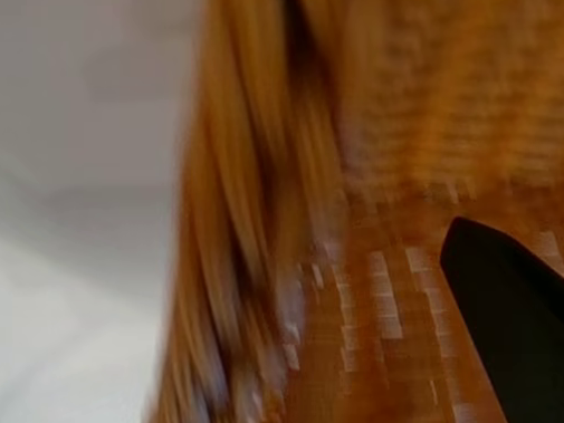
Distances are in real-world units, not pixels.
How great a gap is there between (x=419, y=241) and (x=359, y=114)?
1.43 inches

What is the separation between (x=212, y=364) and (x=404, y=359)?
2.19 inches

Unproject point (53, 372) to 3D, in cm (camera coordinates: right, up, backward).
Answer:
(-7.7, -5.4, -23.2)

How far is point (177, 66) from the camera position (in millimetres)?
158

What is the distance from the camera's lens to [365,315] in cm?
17.6

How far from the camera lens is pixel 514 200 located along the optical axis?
202mm

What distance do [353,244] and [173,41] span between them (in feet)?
0.218

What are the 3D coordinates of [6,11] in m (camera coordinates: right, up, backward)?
(-0.054, 0.039, -0.136)

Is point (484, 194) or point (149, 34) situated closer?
point (149, 34)

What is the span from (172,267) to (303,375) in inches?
2.37

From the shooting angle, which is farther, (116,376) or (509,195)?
(116,376)

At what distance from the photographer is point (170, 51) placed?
6.10 inches

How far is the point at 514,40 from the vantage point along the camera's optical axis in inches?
6.73

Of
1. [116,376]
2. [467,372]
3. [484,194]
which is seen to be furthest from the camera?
[116,376]

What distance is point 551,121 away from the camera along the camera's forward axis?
7.49 inches

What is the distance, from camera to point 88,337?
22.3cm

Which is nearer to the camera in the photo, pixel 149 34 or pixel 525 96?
pixel 149 34

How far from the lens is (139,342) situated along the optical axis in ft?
0.761

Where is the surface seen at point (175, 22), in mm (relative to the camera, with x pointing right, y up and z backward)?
(-22, 39, -151)

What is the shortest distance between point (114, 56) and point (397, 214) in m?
0.081

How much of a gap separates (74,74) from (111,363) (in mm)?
120

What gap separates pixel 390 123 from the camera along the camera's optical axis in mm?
177

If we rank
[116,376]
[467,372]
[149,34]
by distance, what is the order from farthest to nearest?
[116,376] > [467,372] > [149,34]
